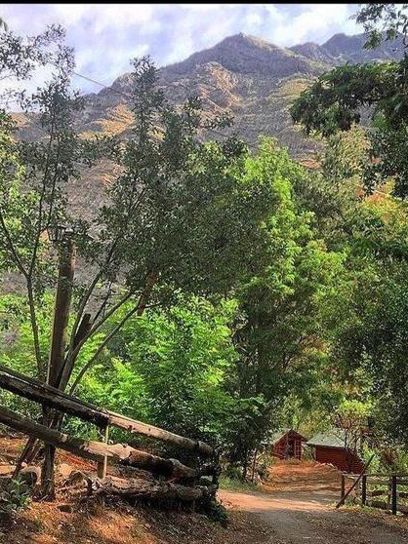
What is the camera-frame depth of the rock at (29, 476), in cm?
714.5
